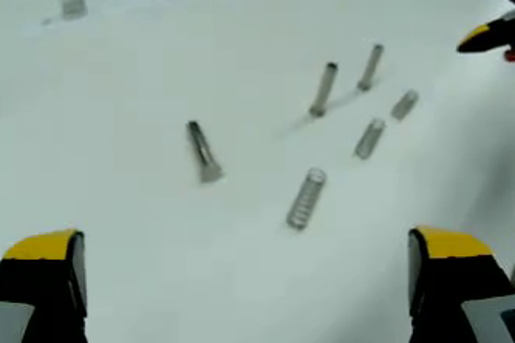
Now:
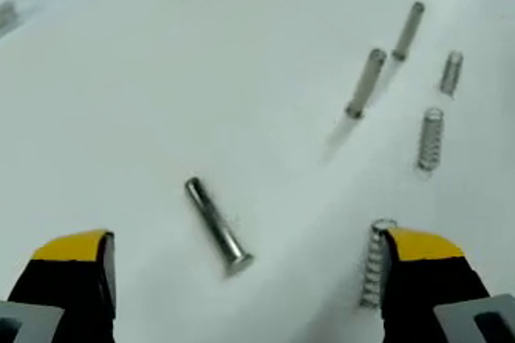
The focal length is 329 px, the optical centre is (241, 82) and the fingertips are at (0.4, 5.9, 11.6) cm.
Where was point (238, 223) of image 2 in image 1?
[217, 149]
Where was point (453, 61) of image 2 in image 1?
[409, 97]
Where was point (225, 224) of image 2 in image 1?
[208, 146]
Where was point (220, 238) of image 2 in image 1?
[202, 154]
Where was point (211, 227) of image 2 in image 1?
[198, 148]
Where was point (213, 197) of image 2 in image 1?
[204, 132]
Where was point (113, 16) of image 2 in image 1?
[160, 25]
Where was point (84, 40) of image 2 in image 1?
[136, 36]
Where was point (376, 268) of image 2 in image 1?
[304, 203]
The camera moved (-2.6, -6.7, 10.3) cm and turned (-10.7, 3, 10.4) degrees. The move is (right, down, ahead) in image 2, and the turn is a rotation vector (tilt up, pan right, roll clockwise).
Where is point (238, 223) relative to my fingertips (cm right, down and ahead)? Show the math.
Match in image 1: (217, 149)
Lens distortion: small
Corrected for the turn = (217, 149) rotated by (10.7, -3, -10.4) degrees = (207, 92)
Disparity in y = 92 - 223 = -131 px
Pixels from centre = 92 - 82 = 10 px
Depth = (focal length · move down - pixels from centre · move ahead) / disparity = (329 · (-6.7) - 10 · 10.3) / (-131) = (-2204.3 - 103) / (-131) = -2307.3 / (-131) = 17.6 cm
Right of the camera ≈ -0.2 cm
Down from the camera ≈ 8.1 cm
Offset = (right, down, depth) - fingertips = (-0.2, 8.1, 17.6) - (0.4, 5.9, 11.6) = (-0.6, 2.2, 6.0) cm
Would the fingertips close on that exact spot? no
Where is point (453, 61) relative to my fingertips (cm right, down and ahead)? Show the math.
Match in image 1: (409, 97)
Lens distortion: too large to triangulate
Depth by eye ≈ 26.7 cm
Right of the camera ≈ 20.3 cm
Down from the camera ≈ -2.0 cm
Offset = (right, down, depth) - fingertips = (20.3, -2.0, 26.7) - (0.4, 5.9, 11.6) = (19.9, -7.9, 15.1) cm
Would the fingertips close on that exact spot? no
